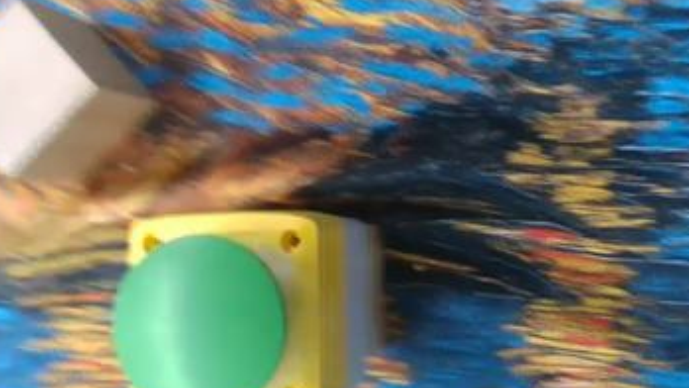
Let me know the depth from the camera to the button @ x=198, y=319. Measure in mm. Approximately 298 millimetres.
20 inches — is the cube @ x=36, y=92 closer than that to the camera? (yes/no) yes
